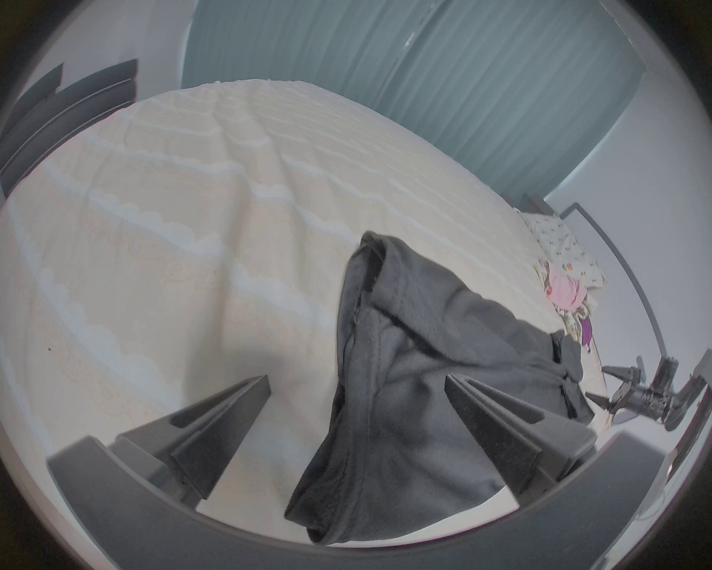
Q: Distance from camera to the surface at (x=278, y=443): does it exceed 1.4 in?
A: Yes
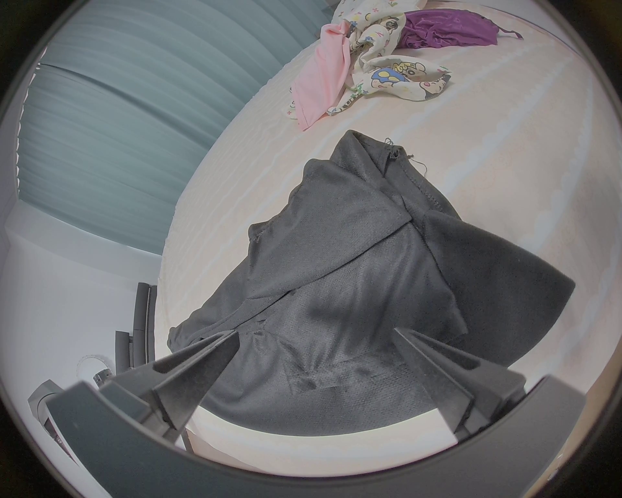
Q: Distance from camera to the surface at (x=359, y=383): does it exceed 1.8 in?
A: Yes
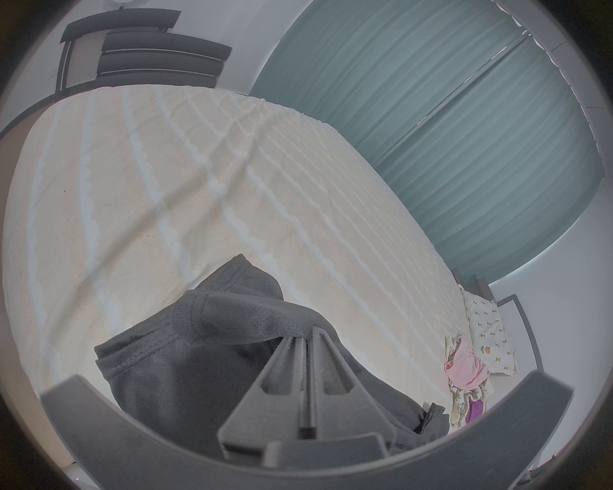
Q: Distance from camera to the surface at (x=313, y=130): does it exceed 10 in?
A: Yes
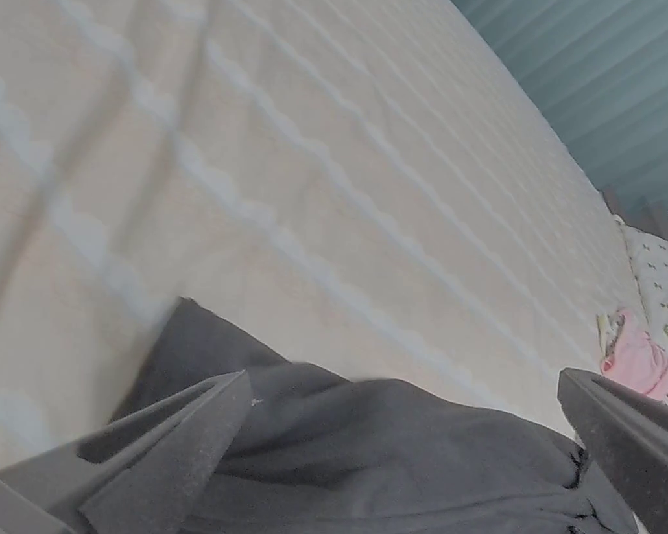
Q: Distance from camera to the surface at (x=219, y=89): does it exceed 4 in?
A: Yes
